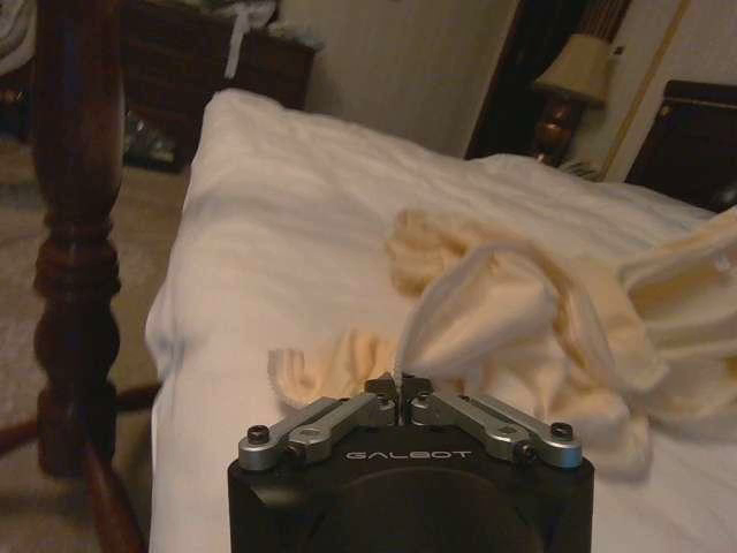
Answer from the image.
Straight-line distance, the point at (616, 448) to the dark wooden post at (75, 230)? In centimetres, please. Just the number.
63.9
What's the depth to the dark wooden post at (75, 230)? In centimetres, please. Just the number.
58.4
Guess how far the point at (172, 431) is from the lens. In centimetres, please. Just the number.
24.9
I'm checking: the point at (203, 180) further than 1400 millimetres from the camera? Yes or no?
no
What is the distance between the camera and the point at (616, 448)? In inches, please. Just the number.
11.3
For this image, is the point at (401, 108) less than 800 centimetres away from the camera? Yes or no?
yes
